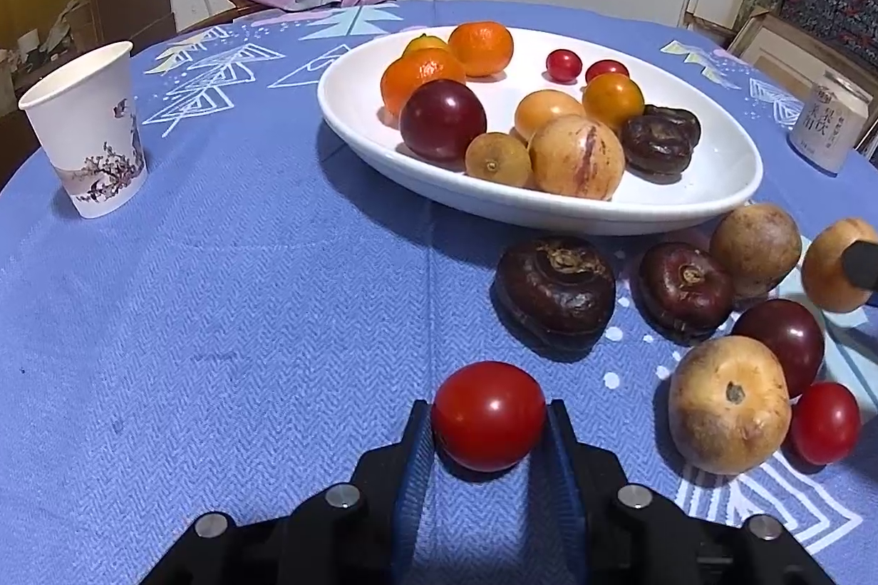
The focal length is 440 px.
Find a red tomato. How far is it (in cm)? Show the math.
Location: (488, 415)
Opposite edges: (432, 410), (543, 424)
Size in pixels = √((543 - 432)² + (424 - 410)²) = 112 px
Actual size ≈ 3.0 cm
Distance from the camera = focal length × actual size / size in pixels = 440 × 3.0 / 112 = 11.8 cm
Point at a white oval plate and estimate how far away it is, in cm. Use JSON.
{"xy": [566, 214], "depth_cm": 14.9}
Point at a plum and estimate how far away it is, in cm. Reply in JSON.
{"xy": [782, 340], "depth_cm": 12.9}
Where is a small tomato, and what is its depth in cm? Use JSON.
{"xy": [822, 423], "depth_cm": 11.7}
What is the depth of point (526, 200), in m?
0.144
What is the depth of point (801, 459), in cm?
13.1
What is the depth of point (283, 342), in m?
0.141
